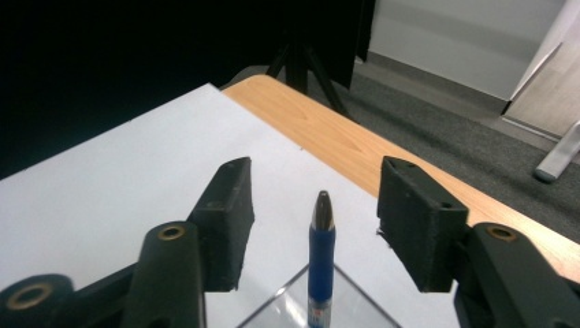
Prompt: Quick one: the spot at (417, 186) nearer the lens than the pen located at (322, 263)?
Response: Yep

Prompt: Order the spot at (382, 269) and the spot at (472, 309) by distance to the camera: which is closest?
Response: The spot at (472, 309)

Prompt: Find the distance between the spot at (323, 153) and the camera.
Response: 366 millimeters

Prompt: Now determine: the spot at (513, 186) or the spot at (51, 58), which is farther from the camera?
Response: The spot at (513, 186)

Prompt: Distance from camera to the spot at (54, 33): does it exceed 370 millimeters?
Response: Yep

